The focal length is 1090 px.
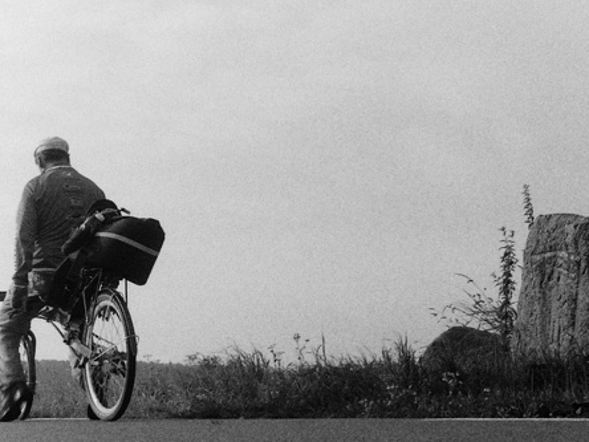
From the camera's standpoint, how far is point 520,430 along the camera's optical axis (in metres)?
5.75

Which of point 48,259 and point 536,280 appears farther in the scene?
point 536,280

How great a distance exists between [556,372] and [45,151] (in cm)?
478

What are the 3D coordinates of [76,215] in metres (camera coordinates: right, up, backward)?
(-1.76, 0.04, -8.81)

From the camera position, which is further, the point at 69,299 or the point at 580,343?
the point at 580,343

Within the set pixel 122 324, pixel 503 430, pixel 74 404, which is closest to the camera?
pixel 503 430

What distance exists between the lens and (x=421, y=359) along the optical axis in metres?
10.1

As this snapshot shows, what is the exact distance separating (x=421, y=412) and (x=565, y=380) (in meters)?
1.59

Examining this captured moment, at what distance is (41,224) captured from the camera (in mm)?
8917

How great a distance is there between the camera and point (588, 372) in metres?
9.46

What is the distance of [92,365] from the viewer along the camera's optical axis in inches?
327

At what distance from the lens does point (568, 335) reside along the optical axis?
10.7 meters

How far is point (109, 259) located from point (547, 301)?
503 cm

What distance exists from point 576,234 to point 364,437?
6.12 m

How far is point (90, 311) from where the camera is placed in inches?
338

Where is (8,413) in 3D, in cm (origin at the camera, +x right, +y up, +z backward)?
(-221, -149, -841)

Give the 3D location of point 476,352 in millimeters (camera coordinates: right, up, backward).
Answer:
(1900, -1368, -11266)

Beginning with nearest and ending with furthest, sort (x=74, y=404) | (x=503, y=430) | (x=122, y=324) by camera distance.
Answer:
(x=503, y=430), (x=122, y=324), (x=74, y=404)

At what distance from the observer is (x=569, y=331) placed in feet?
35.3

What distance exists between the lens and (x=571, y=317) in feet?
35.4

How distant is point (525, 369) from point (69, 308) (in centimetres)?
393

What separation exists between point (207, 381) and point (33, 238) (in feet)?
8.53
